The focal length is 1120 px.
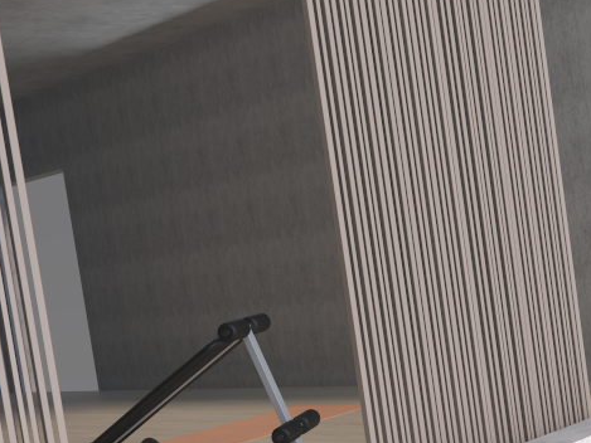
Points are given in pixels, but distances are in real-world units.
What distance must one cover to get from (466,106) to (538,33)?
0.51 m

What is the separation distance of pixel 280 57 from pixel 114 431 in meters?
4.03

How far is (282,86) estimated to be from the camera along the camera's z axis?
26.9 ft

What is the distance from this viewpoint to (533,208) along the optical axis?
379 cm

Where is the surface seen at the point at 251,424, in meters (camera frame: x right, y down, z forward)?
(-0.27, 1.23, 6.77)

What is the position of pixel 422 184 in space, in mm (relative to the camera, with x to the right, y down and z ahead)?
(389, -114, 3427)

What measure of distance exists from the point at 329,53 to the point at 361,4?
20cm

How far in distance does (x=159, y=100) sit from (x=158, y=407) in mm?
4777

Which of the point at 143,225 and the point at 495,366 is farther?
the point at 143,225

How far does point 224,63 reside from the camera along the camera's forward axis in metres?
8.66

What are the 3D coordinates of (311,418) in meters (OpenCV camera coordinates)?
(0.07, 0.85, 4.80)

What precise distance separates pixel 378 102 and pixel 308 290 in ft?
16.2

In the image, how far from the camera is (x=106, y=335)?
1028cm

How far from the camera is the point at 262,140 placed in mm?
8414

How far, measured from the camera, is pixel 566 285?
388 cm

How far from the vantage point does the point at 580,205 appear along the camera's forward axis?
635 cm

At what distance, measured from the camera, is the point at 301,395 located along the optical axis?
25.6ft

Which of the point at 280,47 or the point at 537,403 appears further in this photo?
the point at 280,47

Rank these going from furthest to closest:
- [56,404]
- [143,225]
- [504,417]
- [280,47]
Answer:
[143,225] → [280,47] → [504,417] → [56,404]

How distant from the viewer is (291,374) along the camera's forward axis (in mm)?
8405

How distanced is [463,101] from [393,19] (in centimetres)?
37

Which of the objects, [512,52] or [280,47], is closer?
[512,52]

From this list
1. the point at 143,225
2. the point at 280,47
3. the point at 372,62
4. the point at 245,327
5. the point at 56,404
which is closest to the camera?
the point at 56,404
